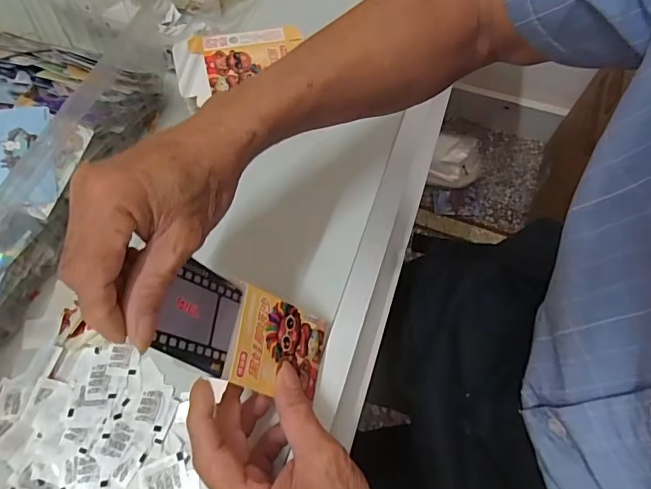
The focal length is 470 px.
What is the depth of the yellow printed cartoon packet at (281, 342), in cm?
34.1
